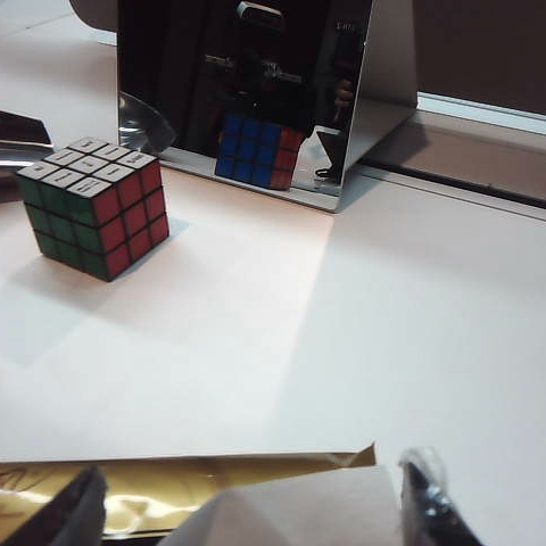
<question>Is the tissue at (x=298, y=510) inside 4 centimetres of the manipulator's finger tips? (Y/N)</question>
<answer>Y</answer>
